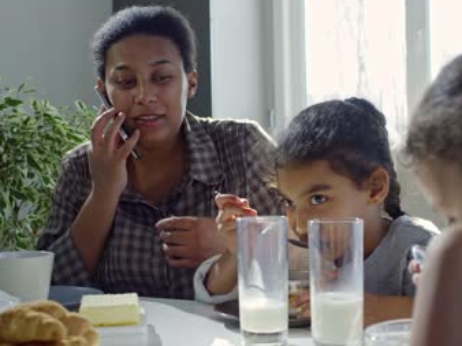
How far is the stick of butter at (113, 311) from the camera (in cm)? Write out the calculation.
Endpoints: (78, 311), (140, 308)
Real span ≈ 7.9 cm
Span in the image = √((140 - 78)² + (311 - 308)²) = 62 px
Focal length ≈ 780 px
Distance = focal length × real span / span in the image = 780 × 7.9 / 62 = 99.4 cm
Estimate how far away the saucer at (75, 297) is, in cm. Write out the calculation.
Endpoints: (49, 289), (103, 293)
Real span ≈ 8.7 cm
Span in the image = √((103 - 49)² + (293 - 289)²) = 54 px
Distance = focal length × real span / span in the image = 780 × 8.7 / 54 = 125.7 cm
